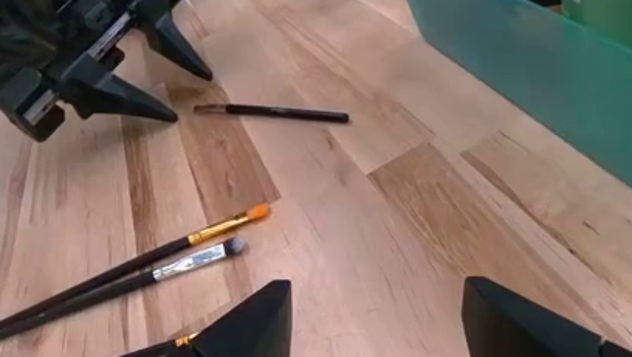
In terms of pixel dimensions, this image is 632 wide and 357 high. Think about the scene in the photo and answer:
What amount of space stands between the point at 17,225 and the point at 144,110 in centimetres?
12.2

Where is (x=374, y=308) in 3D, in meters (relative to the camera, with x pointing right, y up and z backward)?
(0.024, -0.053, -0.203)

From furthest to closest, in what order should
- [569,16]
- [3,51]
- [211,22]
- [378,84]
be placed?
[3,51]
[211,22]
[378,84]
[569,16]

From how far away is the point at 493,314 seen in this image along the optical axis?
0.279 ft

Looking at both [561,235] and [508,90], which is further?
[508,90]

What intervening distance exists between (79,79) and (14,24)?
0.247ft

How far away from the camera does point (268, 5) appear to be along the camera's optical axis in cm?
50.1

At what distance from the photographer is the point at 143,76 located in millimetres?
486

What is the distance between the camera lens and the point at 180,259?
0.268m

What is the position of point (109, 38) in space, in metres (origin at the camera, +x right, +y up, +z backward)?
(-0.155, 0.105, -0.389)

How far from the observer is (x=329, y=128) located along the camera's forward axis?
309mm

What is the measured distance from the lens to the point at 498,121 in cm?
25.7

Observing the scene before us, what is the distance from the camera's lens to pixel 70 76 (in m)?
0.354

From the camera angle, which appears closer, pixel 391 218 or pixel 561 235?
pixel 561 235

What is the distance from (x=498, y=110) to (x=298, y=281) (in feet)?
0.452

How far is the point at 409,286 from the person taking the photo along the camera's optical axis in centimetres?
20.4

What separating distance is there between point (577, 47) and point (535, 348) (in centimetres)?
14.8

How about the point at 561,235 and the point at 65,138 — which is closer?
the point at 561,235

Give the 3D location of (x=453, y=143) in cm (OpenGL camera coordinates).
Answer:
(7.1, 1.8, -25.8)

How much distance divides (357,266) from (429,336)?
0.049 metres

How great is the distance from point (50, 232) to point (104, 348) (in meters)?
0.132

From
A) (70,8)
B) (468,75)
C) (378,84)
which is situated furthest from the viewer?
(70,8)

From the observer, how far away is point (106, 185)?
35.9cm
